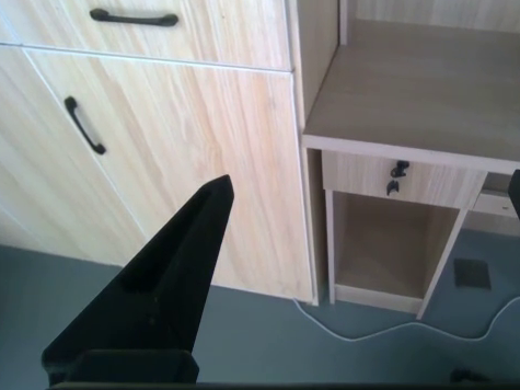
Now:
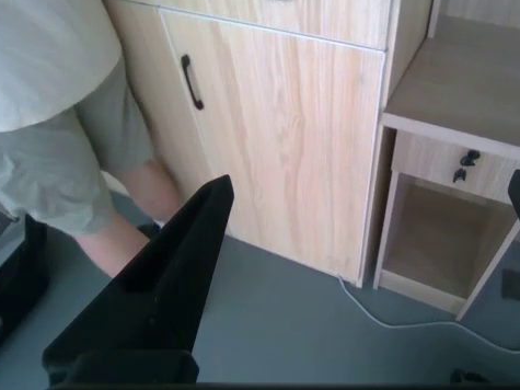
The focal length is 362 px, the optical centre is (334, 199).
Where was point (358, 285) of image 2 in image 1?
[314, 303]
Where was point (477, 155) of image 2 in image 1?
[406, 164]
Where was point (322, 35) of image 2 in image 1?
[220, 62]
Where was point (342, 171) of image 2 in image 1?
[272, 198]
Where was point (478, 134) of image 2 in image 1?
[403, 144]
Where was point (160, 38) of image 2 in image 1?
[34, 81]
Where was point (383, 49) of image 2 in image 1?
[289, 70]
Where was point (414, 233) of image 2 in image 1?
[362, 240]
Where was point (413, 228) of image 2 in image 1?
[360, 235]
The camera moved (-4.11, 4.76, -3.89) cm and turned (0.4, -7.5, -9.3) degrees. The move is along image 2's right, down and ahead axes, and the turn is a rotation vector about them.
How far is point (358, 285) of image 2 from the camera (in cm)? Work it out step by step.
Match in image 1: (314, 303)
Lens distortion: small
With the camera's turn undone = (314, 303) rotated by (-0.4, 7.5, 9.3) degrees = (344, 305)
Shift in y = 305 - 285 = 20 px
Pixels from centre = 305 - 199 = 106 px
Depth = (focal length · move down - pixels from centre · move ahead) / shift = (362 · 4.76 - 106 · (-3.89)) / 20 = (1723.12 - (-412.34)) / 20 = 2135.46 / 20 = 106.8 cm
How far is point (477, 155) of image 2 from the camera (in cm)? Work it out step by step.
Match in image 1: (406, 164)
Lens distortion: small
With the camera's turn undone = (406, 164) rotated by (-0.4, 7.5, 9.3) degrees = (461, 182)
Shift in y = 182 - 155 = 27 px
Pixels from centre = 182 - 199 = -17 px
Depth = (focal length · move down - pixels from centre · move ahead) / shift = (362 · 4.76 - (-17) · (-3.89)) / 27 = (1723.12 - 66.13) / 27 = 1656.99 / 27 = 61.4 cm
